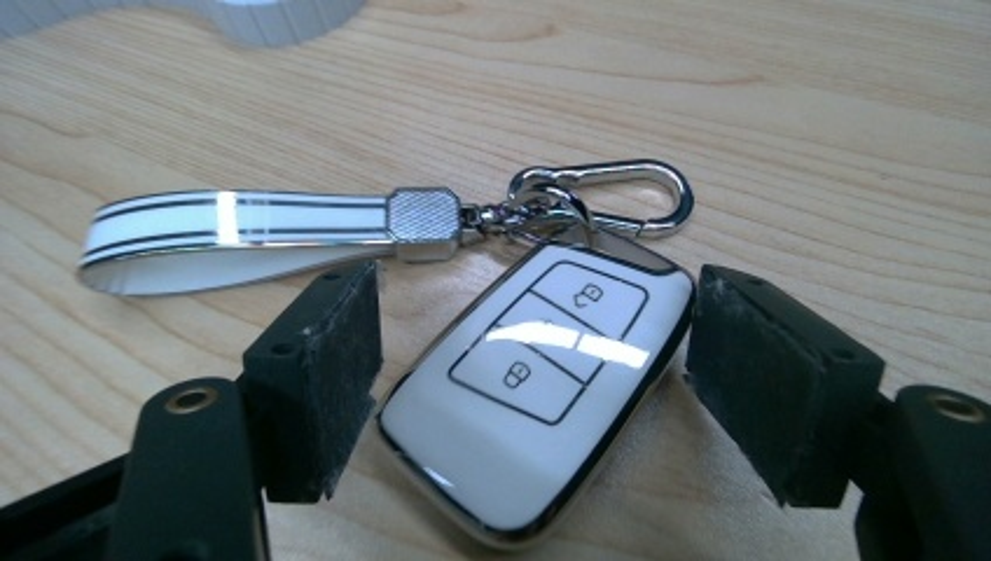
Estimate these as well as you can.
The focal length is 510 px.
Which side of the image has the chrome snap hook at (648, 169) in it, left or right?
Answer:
Right.
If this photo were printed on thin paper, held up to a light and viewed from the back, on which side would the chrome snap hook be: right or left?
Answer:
Left.
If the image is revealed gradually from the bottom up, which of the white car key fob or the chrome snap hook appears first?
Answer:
The white car key fob.
